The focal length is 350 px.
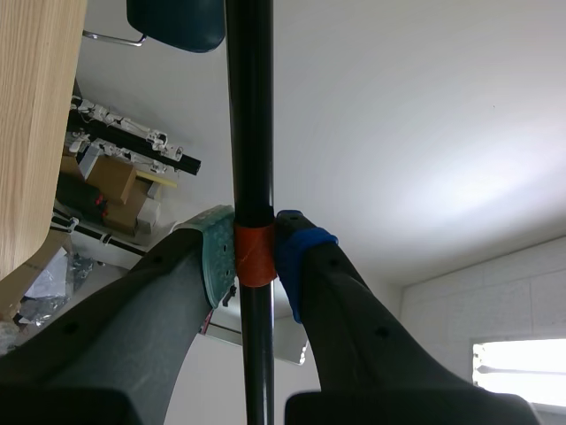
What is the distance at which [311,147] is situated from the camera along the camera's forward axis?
1663 mm

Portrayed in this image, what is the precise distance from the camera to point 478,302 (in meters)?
2.01

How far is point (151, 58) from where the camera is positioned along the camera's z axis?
4.777 feet

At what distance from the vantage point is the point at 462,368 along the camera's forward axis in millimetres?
1928

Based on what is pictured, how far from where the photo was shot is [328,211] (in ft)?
6.99

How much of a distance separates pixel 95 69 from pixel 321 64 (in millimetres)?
1104

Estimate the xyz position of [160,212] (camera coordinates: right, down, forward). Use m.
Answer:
(-0.938, 0.019, 2.536)

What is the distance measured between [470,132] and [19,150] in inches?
54.70

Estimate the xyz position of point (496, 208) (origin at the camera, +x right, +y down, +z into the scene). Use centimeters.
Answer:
(100.2, -0.9, 165.2)

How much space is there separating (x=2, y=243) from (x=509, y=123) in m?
1.46

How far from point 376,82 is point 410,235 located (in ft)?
3.70

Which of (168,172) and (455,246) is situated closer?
(455,246)

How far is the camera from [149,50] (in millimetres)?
1416

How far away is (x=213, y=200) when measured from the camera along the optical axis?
246.3cm

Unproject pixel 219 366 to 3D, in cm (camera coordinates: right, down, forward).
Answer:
(-46.7, 105.9, 234.3)

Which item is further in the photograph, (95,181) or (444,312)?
(444,312)

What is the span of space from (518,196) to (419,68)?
81.4cm

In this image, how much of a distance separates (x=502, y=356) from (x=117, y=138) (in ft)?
7.26

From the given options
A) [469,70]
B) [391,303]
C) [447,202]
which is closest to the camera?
[469,70]

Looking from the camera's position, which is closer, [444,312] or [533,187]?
[533,187]

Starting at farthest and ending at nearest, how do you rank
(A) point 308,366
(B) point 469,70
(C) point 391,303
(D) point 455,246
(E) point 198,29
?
(C) point 391,303
(A) point 308,366
(D) point 455,246
(B) point 469,70
(E) point 198,29

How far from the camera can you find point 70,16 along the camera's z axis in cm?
38.7

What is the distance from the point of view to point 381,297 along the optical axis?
2.77 m
